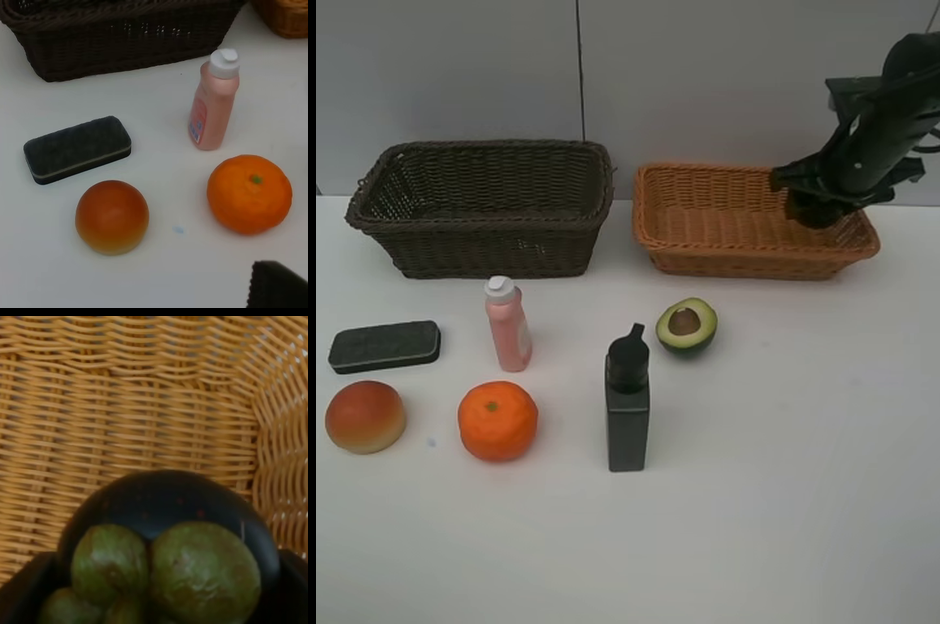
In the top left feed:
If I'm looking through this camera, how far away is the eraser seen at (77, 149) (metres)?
0.419 m from the camera.

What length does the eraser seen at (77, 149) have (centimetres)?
I make the eraser seen at (77, 149) about 10.4 cm.

